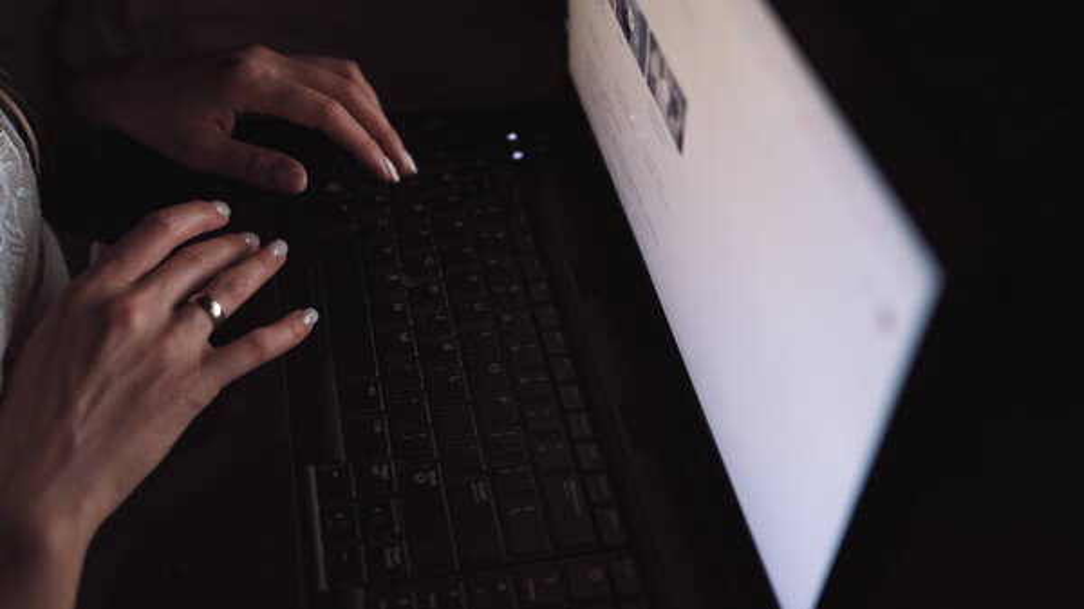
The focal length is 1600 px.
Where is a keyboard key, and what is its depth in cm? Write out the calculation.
Position in the image: (425, 517)
Endpoints: (416, 467), (434, 570)
Size in pixels = √((434 - 416)² + (570 - 467)²) = 105 px
Real size ≈ 4.3 cm
Distance = focal length · real size / size in pixels = 1600 · 4.3 / 105 = 65.5 cm
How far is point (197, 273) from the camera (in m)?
0.722
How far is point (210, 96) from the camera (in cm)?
81.4
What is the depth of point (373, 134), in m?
0.805
